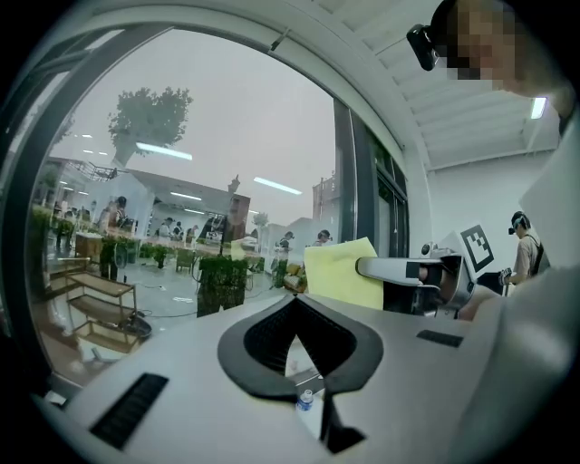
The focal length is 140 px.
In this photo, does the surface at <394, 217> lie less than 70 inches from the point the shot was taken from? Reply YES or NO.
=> YES.
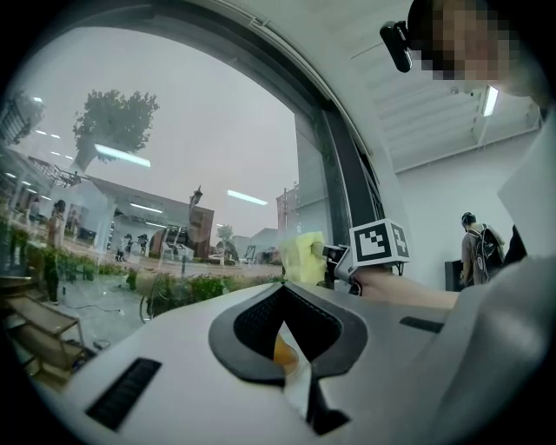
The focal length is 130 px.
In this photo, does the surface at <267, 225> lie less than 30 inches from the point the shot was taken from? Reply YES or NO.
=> YES.
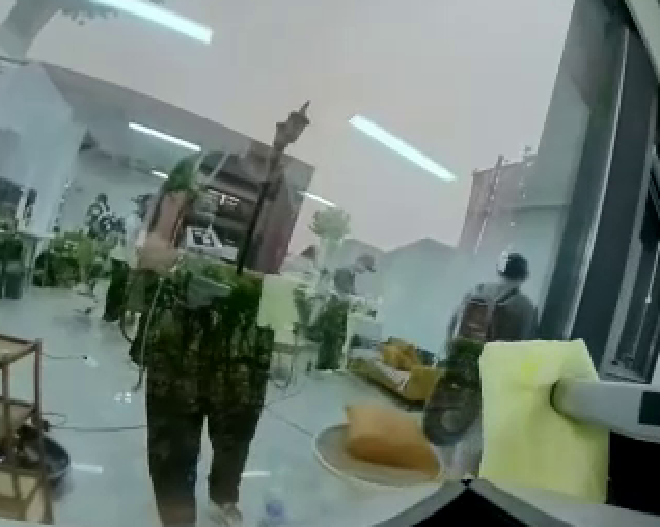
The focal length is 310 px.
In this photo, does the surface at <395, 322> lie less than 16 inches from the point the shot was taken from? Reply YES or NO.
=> NO.
